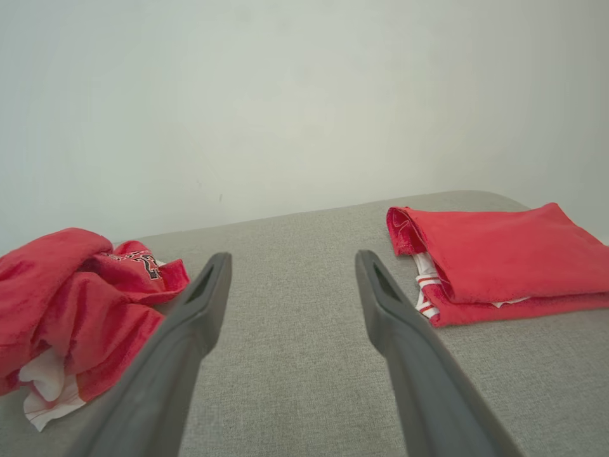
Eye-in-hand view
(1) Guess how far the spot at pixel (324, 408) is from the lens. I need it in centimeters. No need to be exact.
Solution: 20 centimeters
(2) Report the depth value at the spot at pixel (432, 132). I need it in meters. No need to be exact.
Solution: 0.64 meters
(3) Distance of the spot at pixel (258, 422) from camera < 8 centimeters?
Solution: nope
